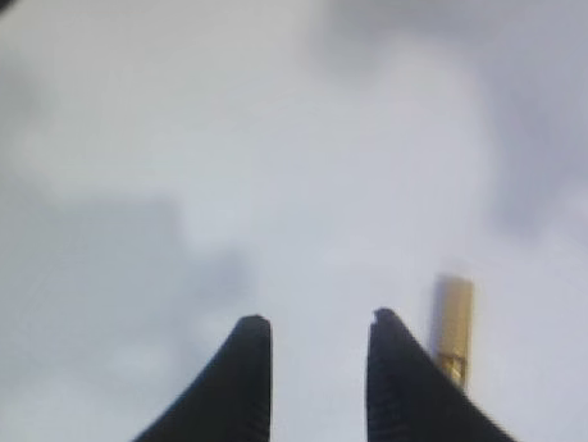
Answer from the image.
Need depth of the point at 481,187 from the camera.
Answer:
0.286 metres
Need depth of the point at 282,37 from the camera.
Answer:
0.286 metres
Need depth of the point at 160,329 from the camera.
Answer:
0.272 metres
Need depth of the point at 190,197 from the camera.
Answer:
0.277 metres
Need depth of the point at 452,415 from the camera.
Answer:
0.084 metres
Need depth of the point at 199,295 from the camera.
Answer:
0.274 metres
